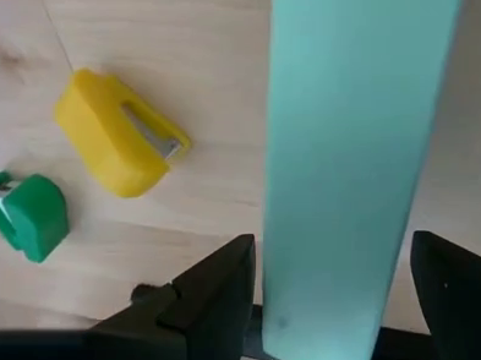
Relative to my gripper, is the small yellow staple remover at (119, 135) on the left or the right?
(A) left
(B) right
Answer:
(A)
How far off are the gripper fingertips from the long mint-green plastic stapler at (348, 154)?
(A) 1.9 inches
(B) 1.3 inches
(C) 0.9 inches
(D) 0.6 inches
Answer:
(A)
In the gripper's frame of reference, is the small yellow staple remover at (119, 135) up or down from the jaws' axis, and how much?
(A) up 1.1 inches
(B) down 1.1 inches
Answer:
(A)
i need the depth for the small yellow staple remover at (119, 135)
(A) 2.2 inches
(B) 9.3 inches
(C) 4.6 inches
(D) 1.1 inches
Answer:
(C)
